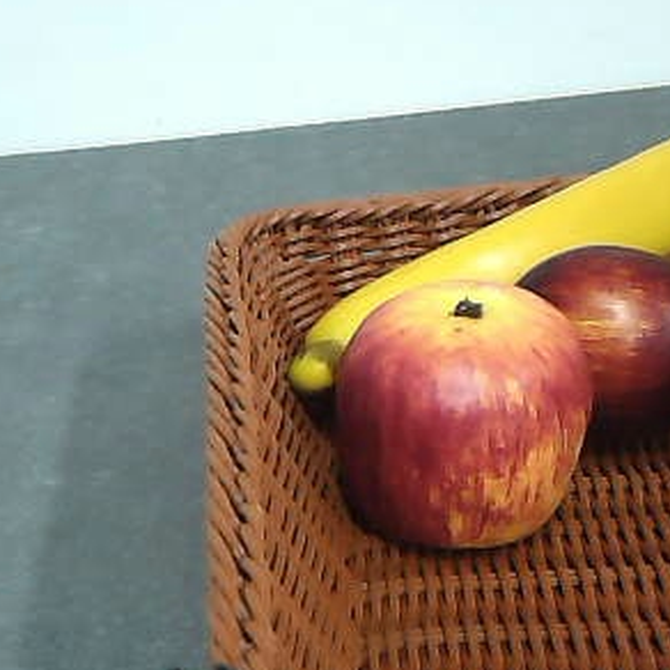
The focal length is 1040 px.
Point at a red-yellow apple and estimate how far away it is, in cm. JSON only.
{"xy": [462, 377], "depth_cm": 26.5}
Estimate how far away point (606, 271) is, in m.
0.311
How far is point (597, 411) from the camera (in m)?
0.314
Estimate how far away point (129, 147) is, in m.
0.697
